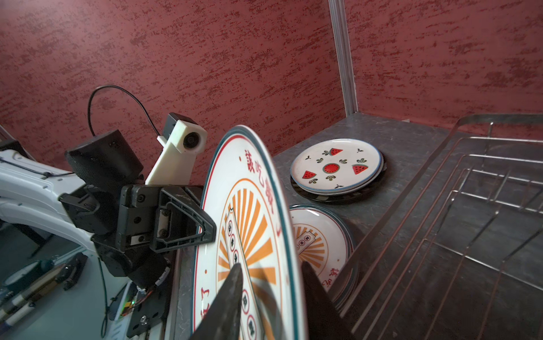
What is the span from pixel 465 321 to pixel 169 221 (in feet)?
1.109

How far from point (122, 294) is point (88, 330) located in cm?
6.9

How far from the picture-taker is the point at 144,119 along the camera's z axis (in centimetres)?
58.0

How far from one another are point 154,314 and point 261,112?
579mm

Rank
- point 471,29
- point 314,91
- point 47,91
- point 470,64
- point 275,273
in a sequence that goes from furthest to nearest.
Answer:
point 314,91
point 47,91
point 470,64
point 471,29
point 275,273

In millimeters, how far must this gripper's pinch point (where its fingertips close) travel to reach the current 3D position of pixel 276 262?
15

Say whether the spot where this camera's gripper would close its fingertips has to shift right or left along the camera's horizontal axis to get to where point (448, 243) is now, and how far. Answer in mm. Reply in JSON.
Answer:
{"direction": "right", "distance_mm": 260}

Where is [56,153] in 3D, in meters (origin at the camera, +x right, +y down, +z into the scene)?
(-0.599, -0.032, 0.540)

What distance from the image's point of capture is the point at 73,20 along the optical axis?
0.463 meters

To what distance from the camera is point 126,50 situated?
0.513 metres

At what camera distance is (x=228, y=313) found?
0.219 feet

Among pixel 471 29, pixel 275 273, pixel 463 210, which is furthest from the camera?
pixel 471 29

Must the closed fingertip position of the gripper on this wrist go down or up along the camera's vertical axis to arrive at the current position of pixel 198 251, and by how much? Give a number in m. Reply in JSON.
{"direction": "down", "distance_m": 0.033}

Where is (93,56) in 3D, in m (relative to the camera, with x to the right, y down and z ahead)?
(-0.454, -0.265, 0.496)

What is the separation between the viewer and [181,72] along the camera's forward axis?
22.43 inches

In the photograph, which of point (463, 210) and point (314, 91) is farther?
point (314, 91)

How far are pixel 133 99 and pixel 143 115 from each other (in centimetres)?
4.7

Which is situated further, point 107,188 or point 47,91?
point 47,91

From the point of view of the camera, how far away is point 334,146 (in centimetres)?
53.5

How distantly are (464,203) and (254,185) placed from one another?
15.18 inches

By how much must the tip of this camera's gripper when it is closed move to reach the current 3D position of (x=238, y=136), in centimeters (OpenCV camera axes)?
(-1.8, -6.8, 3.0)

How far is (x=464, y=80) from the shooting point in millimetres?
427

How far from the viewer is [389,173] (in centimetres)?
42.7

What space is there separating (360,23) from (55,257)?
1.185 metres

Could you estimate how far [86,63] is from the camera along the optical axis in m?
0.496

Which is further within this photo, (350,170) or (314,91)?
(314,91)

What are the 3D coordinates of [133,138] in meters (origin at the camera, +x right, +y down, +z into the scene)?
(-0.416, -0.076, 0.587)
